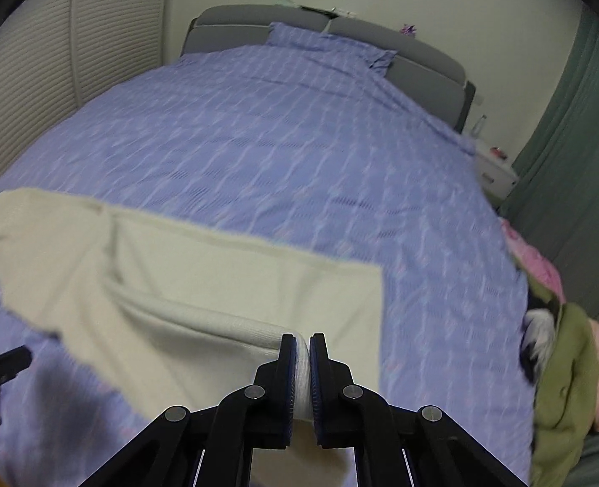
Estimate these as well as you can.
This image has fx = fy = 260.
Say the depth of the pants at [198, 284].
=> Around 0.325 meters.
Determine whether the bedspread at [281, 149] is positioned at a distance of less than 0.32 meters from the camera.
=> No.
